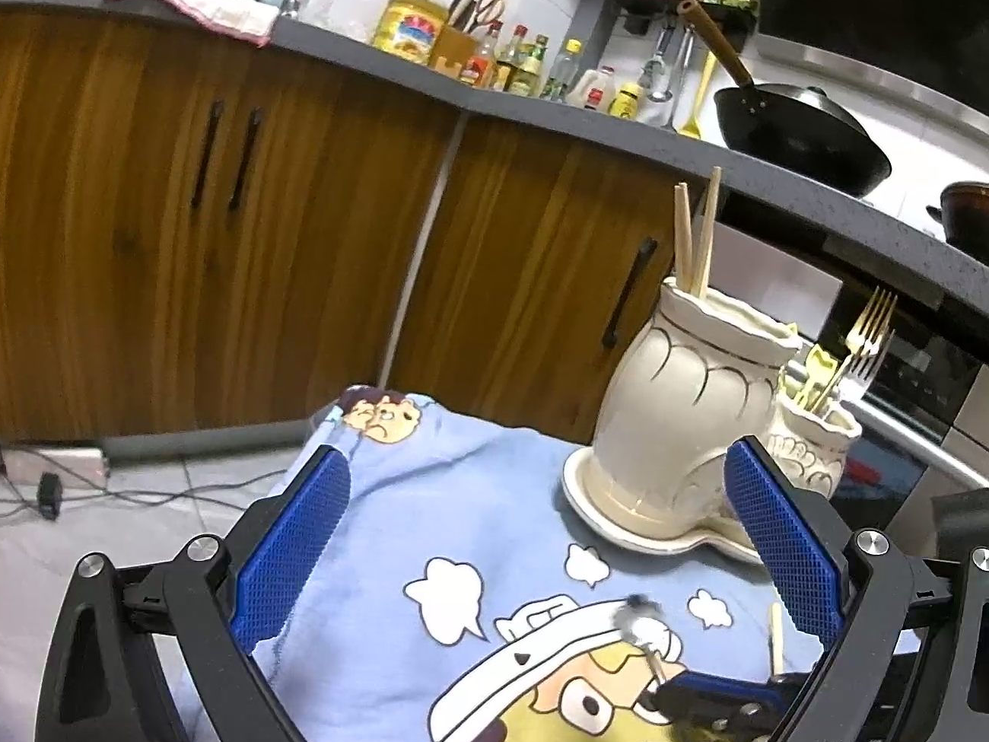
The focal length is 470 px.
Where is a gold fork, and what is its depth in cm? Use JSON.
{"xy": [866, 340], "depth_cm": 29.1}
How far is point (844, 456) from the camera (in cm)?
23.6
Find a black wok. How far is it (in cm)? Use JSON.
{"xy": [794, 128], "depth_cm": 61.1}
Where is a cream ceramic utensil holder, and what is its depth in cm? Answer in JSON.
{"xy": [697, 382], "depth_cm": 21.2}
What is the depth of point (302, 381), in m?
0.796
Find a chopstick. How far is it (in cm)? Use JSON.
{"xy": [684, 258], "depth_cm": 22.5}
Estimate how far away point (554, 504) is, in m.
0.268
